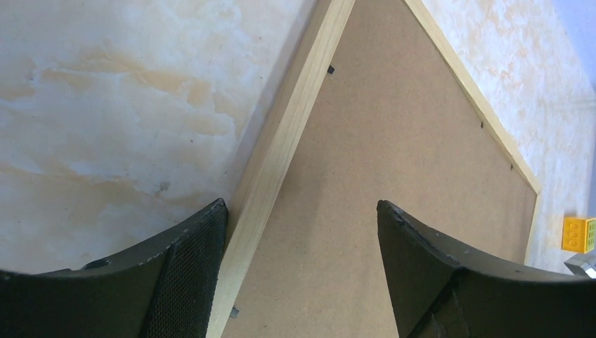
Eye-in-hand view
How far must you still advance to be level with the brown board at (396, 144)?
8.3cm
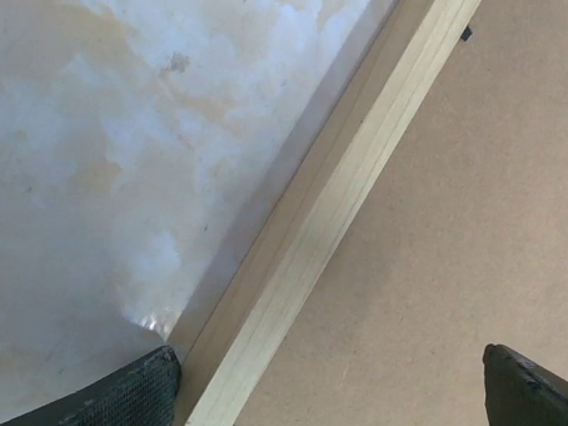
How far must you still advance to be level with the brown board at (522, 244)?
8.6cm
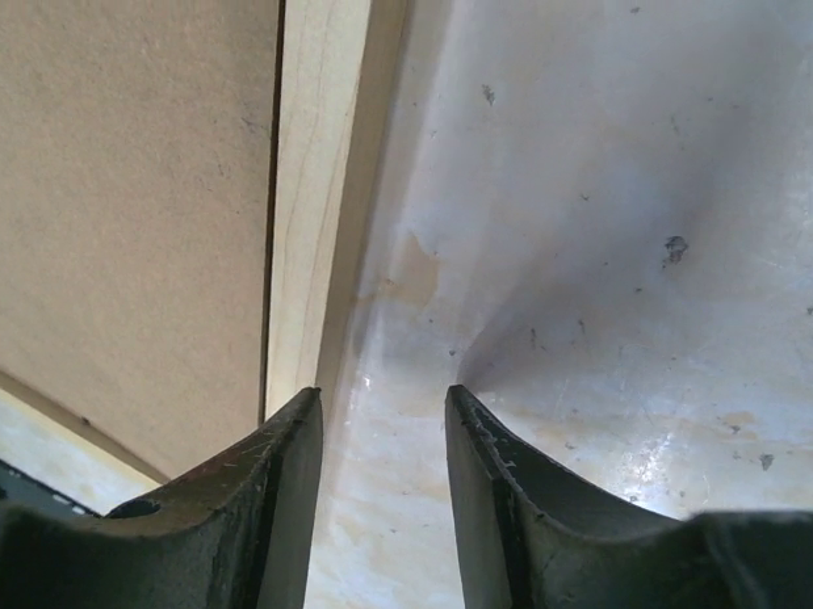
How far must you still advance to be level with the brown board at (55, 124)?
5.9cm
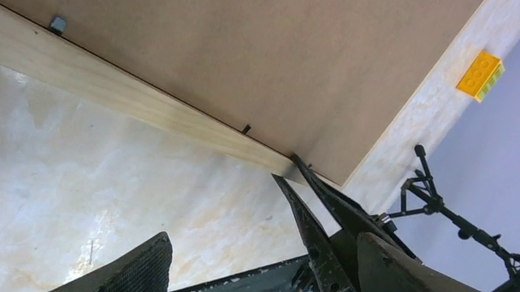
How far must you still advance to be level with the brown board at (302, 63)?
14.4cm
